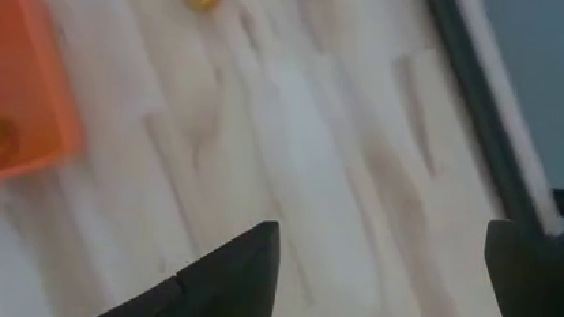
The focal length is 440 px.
Can you estimate how far the spot at (318,222) is from the spot at (553,124) (centimetres)?
109.8
Which is nearer in depth, the spot at (379,135) or the spot at (559,82)?
spot at (379,135)
The spot at (59,240) is how far from the camera (centimetres)?
36.0
Taking depth into account, what's the distance between the spot at (512,276) and the spot at (379,135) (centimetres)?
27.5
Find the distance between the spot at (514,144) and the camera. Use centimetres.
33.6
